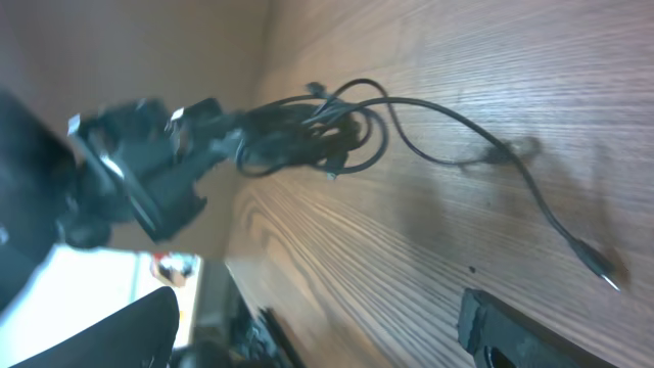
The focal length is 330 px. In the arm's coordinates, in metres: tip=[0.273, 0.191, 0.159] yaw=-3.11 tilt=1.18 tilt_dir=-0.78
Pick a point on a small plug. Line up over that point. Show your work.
Small plug: at (591, 257)
Spot straight below the gripper: (596, 299)
Gap right in the picture ≈ 0.003 m
Gap up in the picture ≈ 0.023 m
Picture right, in the arm's axes = (cos(yaw), sin(yaw)) = (cos(-3.11), sin(-3.11)) = (-1.000, -0.032)
Picture up, in the arm's axes = (-sin(yaw), cos(yaw)) = (0.032, -1.000)
Move = gap right × picture right + gap up × picture up = 0.003 × (-1.000, -0.032) + 0.023 × (0.032, -1.000) = (-0.002, -0.023) m
Target = tip + move = (0.273, 0.191) + (-0.002, -0.023) = (0.271, 0.168) m
Length of the move = √((-0.002)² + (-0.023)²) = 0.023 m
Lined up before the move (within 0.02 m)? 0.023 ≥ 0.02, so no
